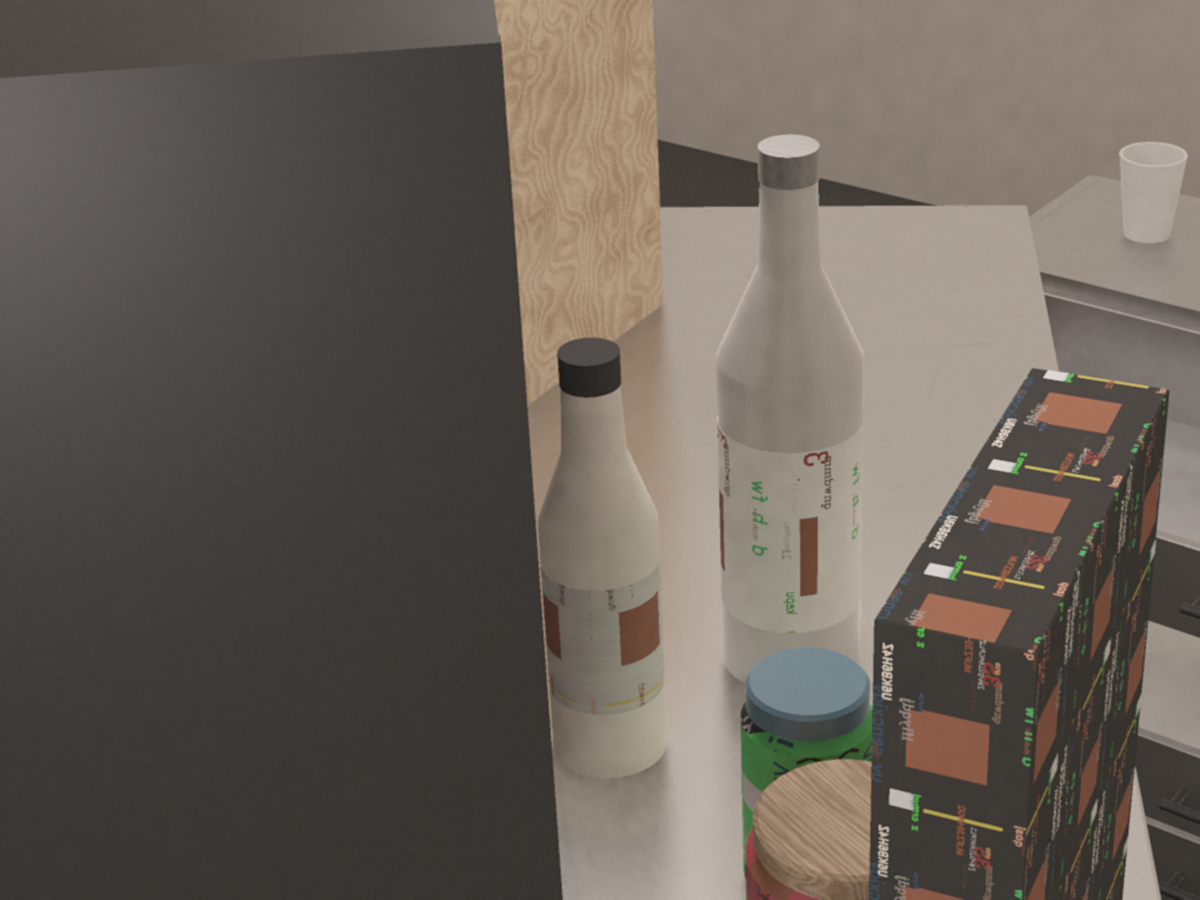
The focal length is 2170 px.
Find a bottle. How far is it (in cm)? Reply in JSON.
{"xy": [789, 435], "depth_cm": 109.4}
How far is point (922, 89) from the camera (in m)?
3.751
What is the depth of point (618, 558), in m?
1.053
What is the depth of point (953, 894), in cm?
76.1
